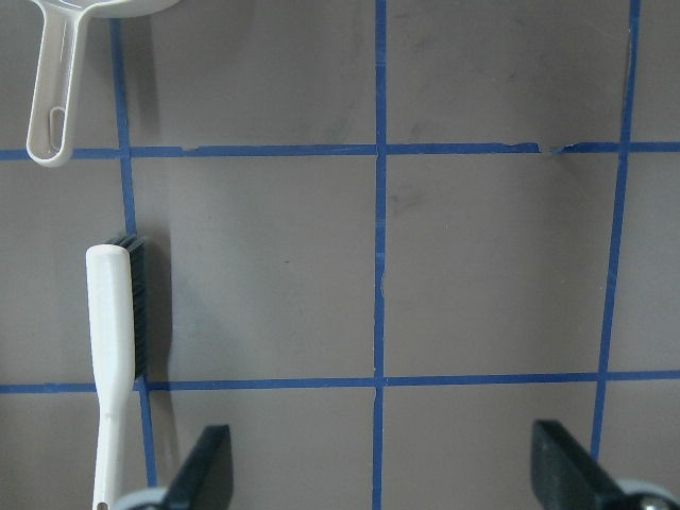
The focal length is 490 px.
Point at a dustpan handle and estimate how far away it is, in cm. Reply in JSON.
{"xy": [65, 31], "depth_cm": 39.3}
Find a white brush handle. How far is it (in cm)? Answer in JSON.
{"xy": [109, 286], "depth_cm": 43.2}
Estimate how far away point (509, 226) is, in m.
0.486
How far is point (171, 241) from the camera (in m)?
0.480
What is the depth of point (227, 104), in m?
0.457
